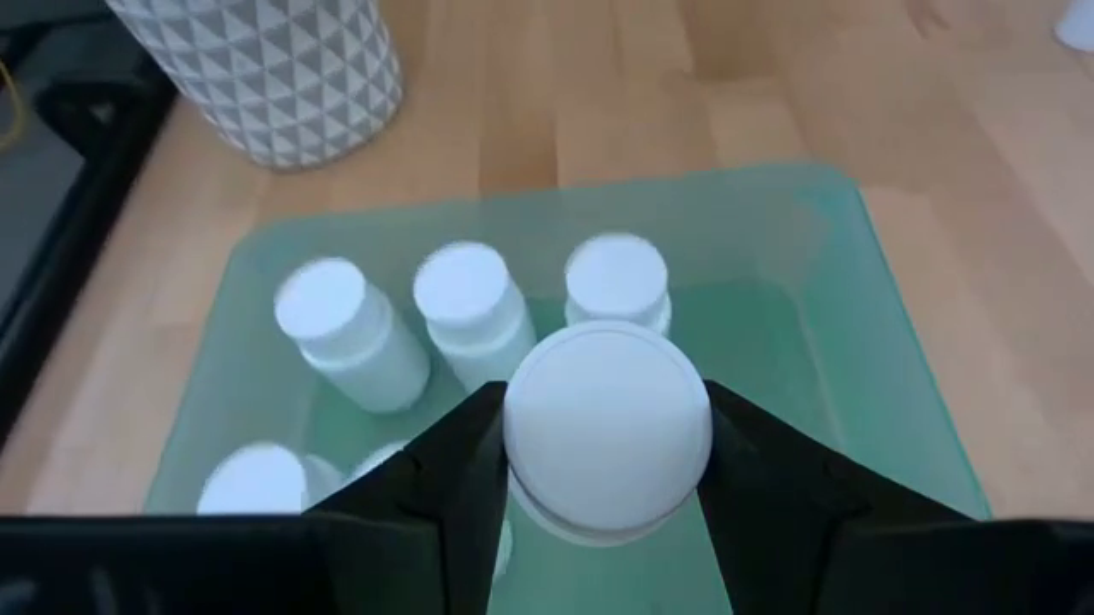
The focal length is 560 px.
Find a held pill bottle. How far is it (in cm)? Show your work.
Pixel: (605, 426)
Edge pixels: (608, 322), (608, 533)
Span in pixels = 533 − 322 = 211 px
Real span ≈ 3.5 cm
Depth = focal length × real span ÷ span in pixels = 560 × 3.5 ÷ 211 = 9.3 cm
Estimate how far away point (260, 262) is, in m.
0.23
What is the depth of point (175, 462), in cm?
18.6
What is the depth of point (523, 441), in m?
0.08
